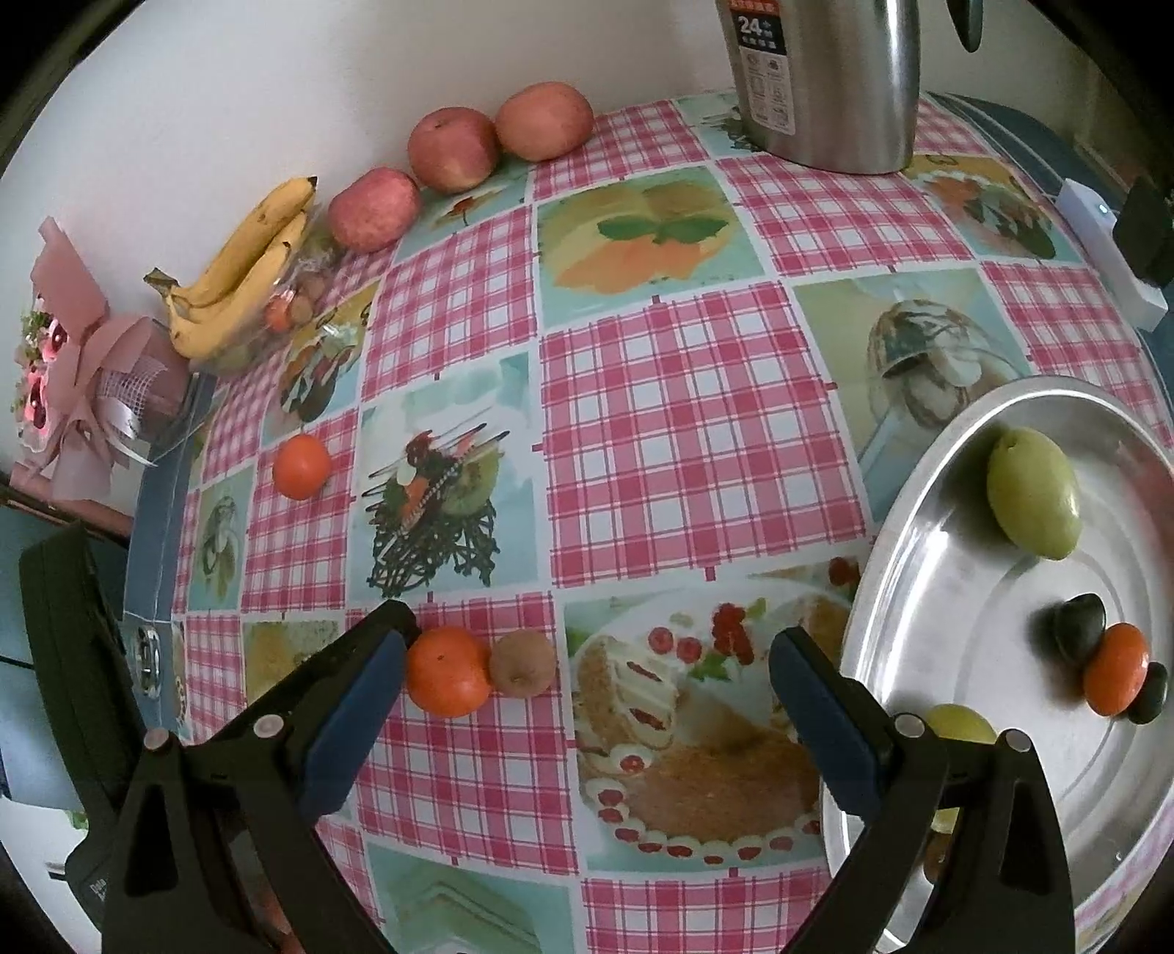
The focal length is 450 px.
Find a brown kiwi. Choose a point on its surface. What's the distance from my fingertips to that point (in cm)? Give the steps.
Where the fingertips would meet: pixel (589, 629), depth: about 12.9 cm
Brown kiwi: pixel (523, 660), depth: about 14.7 cm
Ahead = object depth - fingertip depth = 14.7 - 12.9 = 1.8 cm
Right of the fingertips: about -2.2 cm
Down from the fingertips: about 1.7 cm
Straight-line distance = sqrt(ahead^2 + right^2 + down^2) = sqrt(1.8^2 + (-2.2)^2 + 1.7^2) = 3.3 cm
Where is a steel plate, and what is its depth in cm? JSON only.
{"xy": [947, 614], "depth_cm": 11.7}
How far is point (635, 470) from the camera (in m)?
0.17
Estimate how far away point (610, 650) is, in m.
0.16
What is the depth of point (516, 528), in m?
0.18
